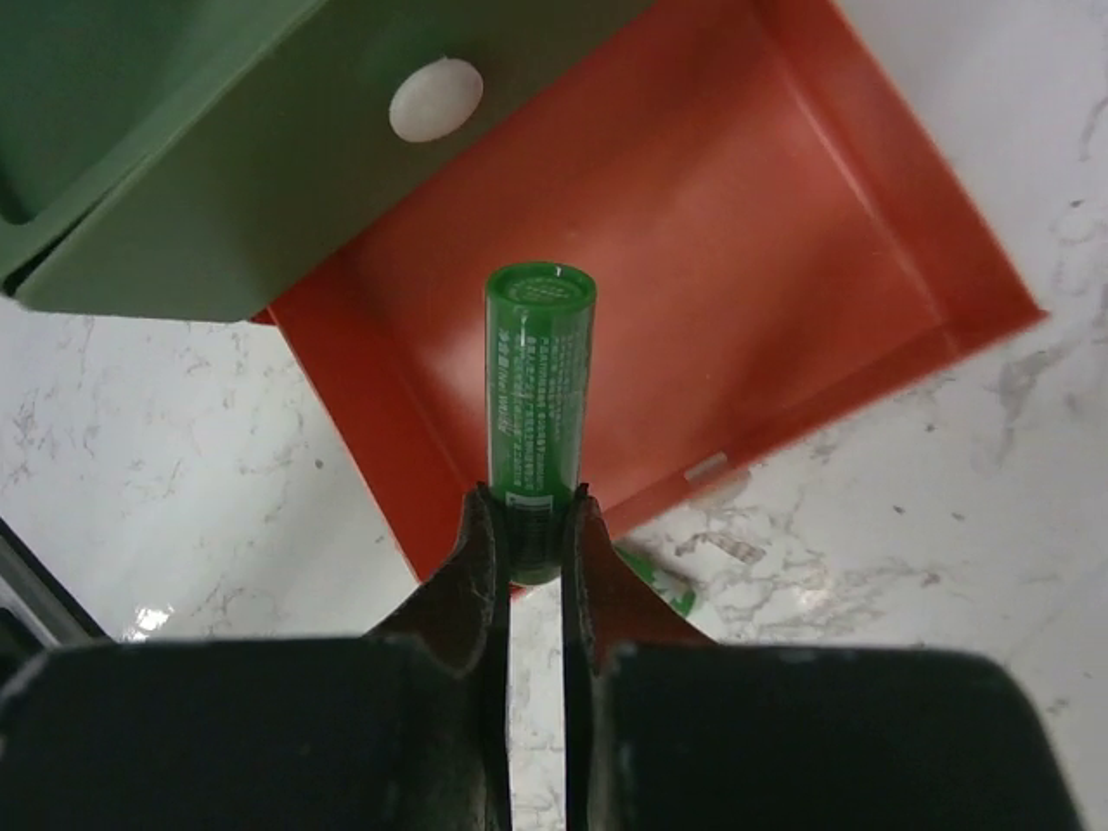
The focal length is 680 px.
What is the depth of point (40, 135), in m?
0.132
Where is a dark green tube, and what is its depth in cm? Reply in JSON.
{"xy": [541, 303], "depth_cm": 10.7}
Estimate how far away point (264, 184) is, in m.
0.149
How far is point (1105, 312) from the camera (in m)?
0.267
